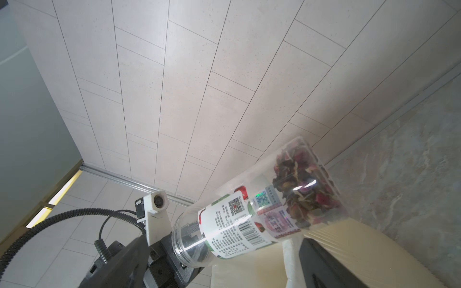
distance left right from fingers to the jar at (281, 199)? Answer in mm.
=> 40 millimeters to the right
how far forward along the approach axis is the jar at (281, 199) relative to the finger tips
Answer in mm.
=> ~27 millimeters
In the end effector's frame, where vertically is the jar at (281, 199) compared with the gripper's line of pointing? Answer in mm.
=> 8 millimeters up
